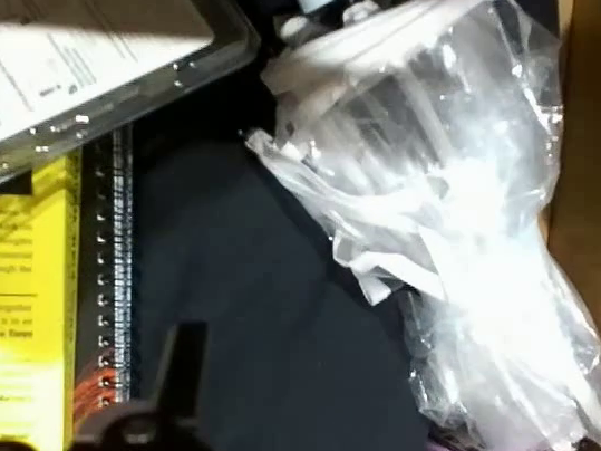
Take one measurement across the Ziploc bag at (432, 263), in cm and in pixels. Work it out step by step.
Real span ≈ 17.9 cm
Edge pixels: (387, 11), (463, 433)
Span in the image = √((463 − 387)² + (433 − 11)²) = 429 px
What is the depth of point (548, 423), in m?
0.339
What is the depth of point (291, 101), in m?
0.312
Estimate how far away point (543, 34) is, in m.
0.312
